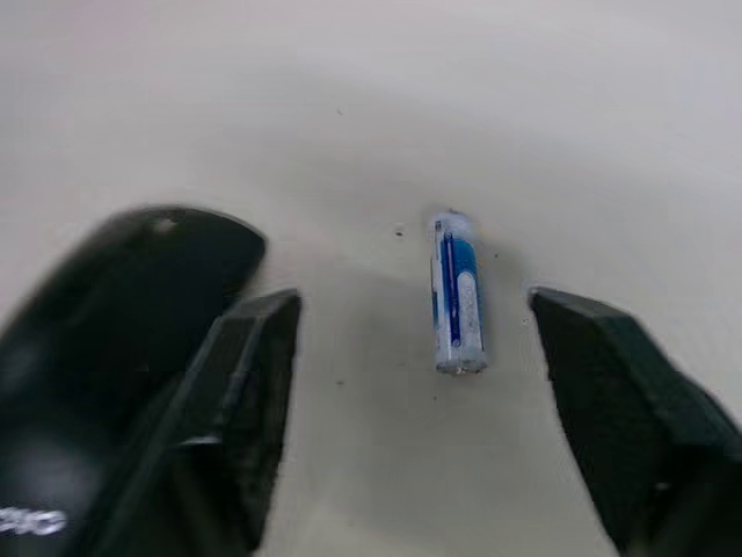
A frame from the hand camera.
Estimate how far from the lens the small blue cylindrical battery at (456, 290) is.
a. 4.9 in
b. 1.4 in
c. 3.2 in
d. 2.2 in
a. 4.9 in

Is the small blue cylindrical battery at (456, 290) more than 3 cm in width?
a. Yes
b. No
b. No

